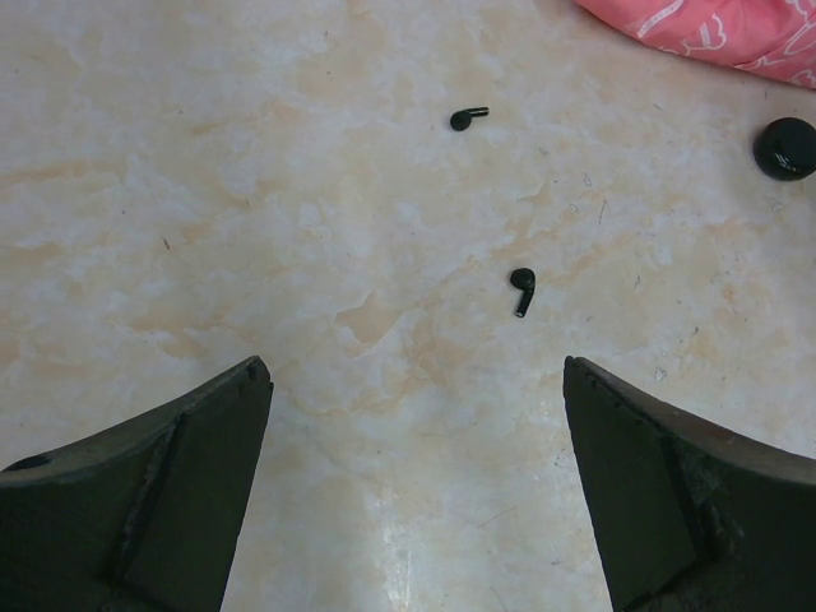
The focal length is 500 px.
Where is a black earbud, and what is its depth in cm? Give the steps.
Pixel: (523, 279)
Edge pixels: (522, 268), (522, 316)
Size in pixels = 316 - 268 = 48 px
Real size: about 3.2 cm
Depth = focal length * real size / size in pixels = 500 * 3.2 / 48 = 33.3 cm
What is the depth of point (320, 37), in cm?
35.3
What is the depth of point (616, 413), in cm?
10.9
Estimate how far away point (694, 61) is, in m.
0.396
